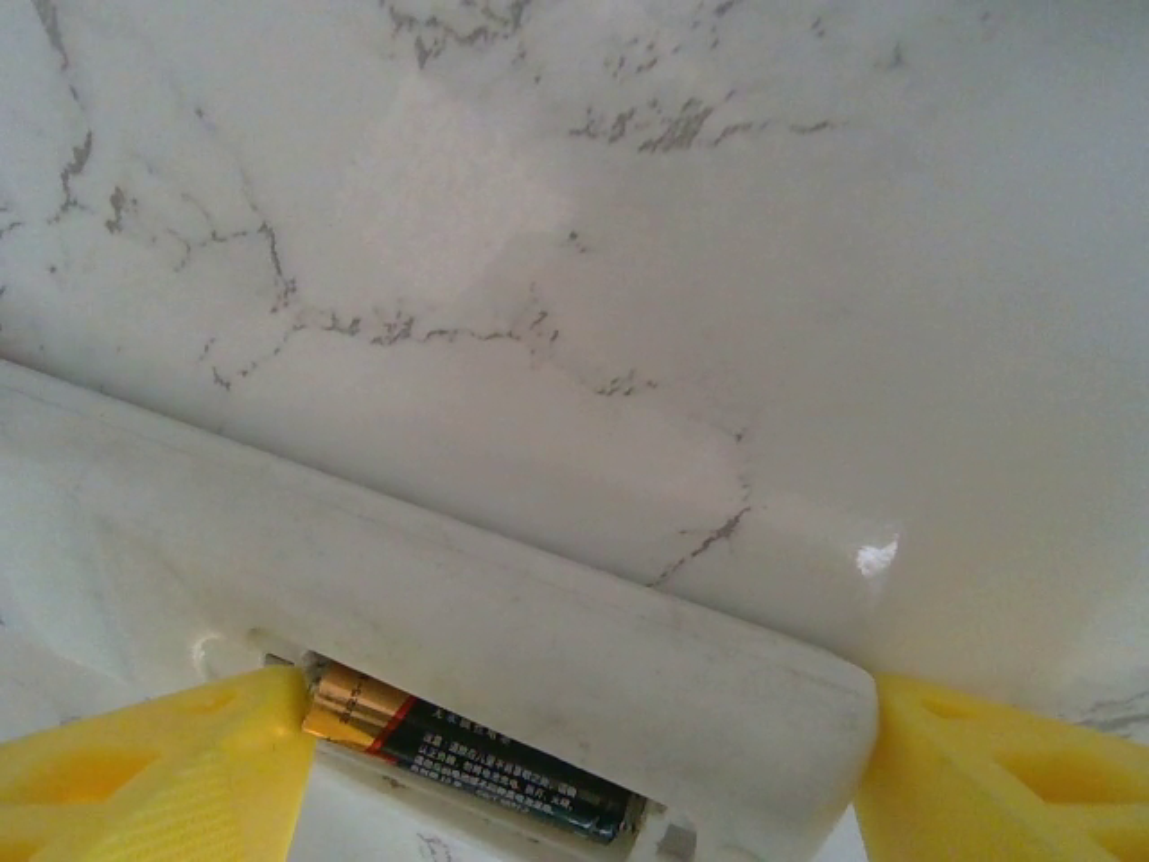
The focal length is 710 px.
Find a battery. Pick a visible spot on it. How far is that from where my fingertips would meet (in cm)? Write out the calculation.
Where the fingertips would meet: pixel (578, 709), depth ≈ 9.3 cm
Battery: pixel (356, 710), depth ≈ 9.1 cm
Forward = object depth − fingertip depth = 9.1 − 9.3 = -0.2 cm
Right of the fingertips ≈ -2.9 cm
Down from the fingertips ≈ -0.1 cm
Straight-line distance = √(forward² + right² + down²) = √((-0.2)² + (-2.9)² + (-0.1)²) = 2.9 cm
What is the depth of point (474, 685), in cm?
8.4
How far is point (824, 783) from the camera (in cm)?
7.7
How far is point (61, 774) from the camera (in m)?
0.07
